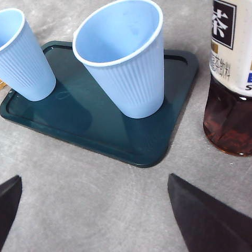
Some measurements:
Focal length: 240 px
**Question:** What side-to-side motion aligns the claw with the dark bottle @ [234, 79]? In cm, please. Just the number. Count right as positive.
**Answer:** 8.4

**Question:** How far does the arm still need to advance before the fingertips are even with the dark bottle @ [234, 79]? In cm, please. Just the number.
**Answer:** 4.0

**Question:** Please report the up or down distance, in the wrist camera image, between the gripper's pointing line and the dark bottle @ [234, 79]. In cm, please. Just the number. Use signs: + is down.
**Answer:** -4.6

